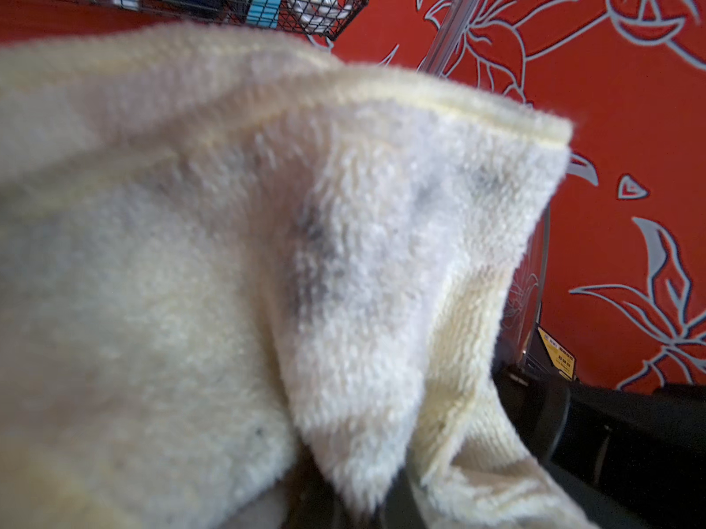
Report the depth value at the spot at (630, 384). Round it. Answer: Roughly 57 centimeters
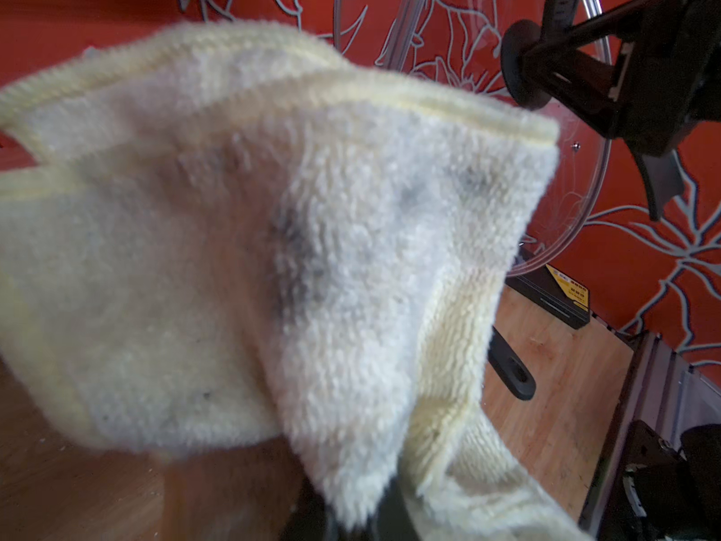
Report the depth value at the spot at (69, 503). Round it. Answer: Roughly 23 centimeters
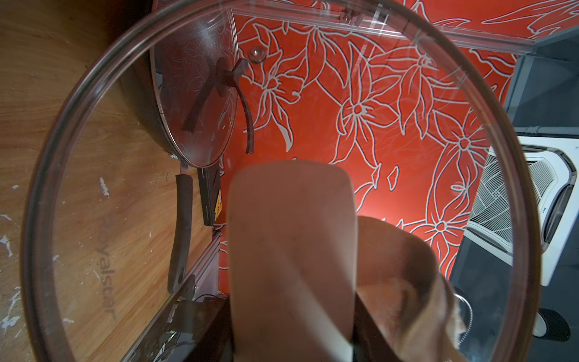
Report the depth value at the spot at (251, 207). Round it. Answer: Roughly 7 centimeters
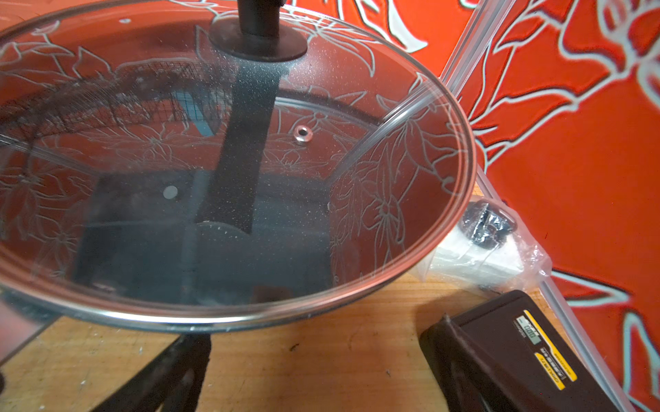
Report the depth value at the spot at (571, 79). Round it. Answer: Roughly 27 centimeters
